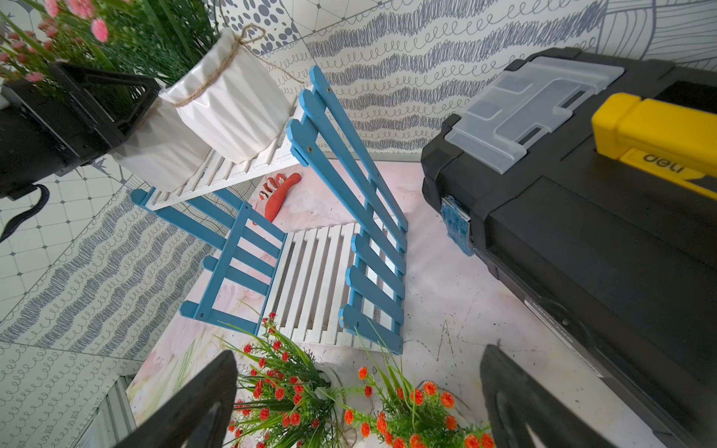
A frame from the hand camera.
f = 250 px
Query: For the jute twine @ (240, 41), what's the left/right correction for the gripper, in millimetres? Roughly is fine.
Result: 105 mm left
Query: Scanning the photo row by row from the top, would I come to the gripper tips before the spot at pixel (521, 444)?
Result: yes
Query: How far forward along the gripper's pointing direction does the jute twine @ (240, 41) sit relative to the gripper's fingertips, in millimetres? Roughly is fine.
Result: 203 mm
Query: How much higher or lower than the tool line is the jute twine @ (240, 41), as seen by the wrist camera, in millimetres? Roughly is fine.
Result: 120 mm up
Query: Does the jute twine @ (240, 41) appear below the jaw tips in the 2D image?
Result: no
